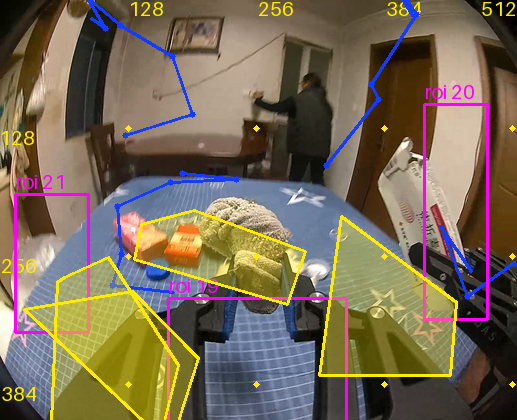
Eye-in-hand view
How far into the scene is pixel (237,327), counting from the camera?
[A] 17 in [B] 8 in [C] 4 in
B
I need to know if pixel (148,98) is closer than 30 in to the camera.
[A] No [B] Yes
A
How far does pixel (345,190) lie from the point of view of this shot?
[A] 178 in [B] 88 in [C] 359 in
B
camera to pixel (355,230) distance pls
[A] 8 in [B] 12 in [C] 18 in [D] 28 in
C
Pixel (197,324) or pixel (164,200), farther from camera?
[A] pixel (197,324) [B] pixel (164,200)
B
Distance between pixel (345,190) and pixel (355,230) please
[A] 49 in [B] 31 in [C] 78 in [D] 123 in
C
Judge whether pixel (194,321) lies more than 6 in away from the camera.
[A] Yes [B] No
B
